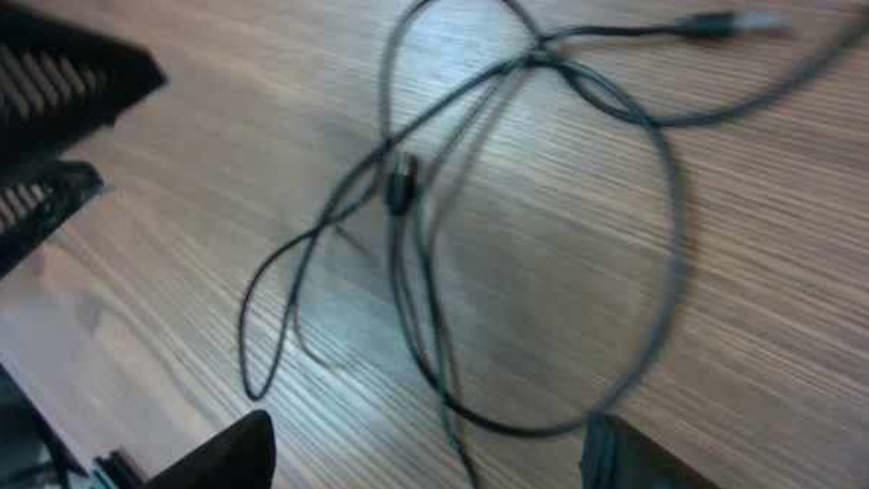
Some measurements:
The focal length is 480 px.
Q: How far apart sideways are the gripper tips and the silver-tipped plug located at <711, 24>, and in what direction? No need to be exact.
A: right by 0.10 metres
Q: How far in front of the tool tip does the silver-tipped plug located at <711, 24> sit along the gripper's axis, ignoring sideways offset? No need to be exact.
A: about 0.13 metres
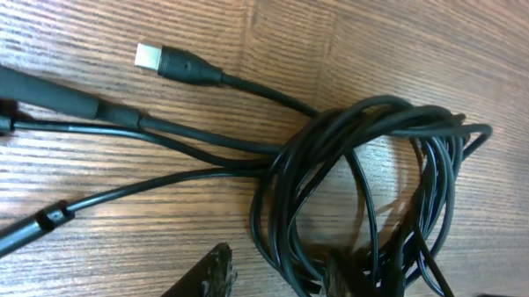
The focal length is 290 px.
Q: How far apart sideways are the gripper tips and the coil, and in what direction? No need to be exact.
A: right by 0.05 metres
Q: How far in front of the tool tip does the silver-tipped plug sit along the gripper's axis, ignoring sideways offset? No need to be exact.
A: about 0.03 metres
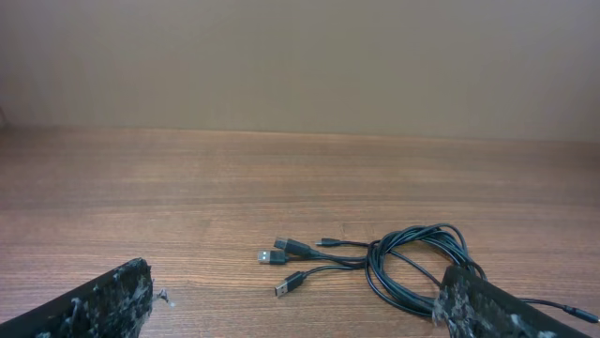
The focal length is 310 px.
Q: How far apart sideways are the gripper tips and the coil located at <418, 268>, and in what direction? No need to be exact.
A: right by 0.13 metres
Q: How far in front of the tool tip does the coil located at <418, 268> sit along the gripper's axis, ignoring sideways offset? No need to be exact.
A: about 0.17 metres
